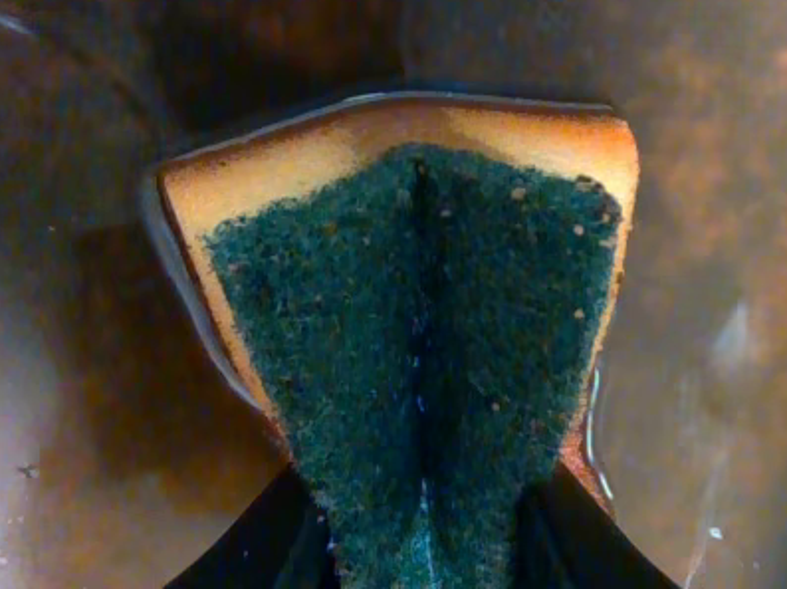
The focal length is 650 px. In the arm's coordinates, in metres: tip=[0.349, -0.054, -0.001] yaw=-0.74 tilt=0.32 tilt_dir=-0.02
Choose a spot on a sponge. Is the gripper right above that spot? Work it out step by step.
Sponge: pixel (421, 304)
Where the gripper would land: (419, 461)
Error right in the image ~ -0.004 m
Error up in the image ~ 0.029 m
Image right, in the arm's axes = (cos(yaw), sin(yaw)) = (cos(-0.74), sin(-0.74)) = (0.738, -0.674)
Image up, in the arm's axes = (-sin(yaw), cos(yaw)) = (0.674, 0.738)
Move = error right * image right + error up * image up = -0.004 * (0.738, -0.674) + 0.029 * (0.674, 0.738) = (0.017, 0.024) m
Goal = tip + move = (0.349, -0.054) + (0.017, 0.024) = (0.366, -0.030) m
Distance to move = sqrt(0.017**2 + 0.024**2) = 0.029 m
Lined up (within 0.02 m)? 0.029 >= 0.02, so no
